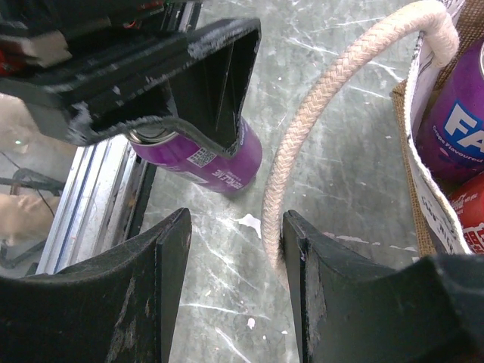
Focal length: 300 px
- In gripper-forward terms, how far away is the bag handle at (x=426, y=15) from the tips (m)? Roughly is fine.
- 0.04 meters
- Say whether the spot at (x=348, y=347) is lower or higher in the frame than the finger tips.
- lower
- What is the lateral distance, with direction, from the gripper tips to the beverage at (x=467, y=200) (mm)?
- 122 millimeters right
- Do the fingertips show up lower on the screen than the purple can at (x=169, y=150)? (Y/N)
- Y
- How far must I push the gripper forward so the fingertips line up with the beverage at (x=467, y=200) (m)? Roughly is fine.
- 0.01 meters
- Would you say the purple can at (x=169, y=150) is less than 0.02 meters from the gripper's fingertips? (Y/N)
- N
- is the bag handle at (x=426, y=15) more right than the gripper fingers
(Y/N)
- Y
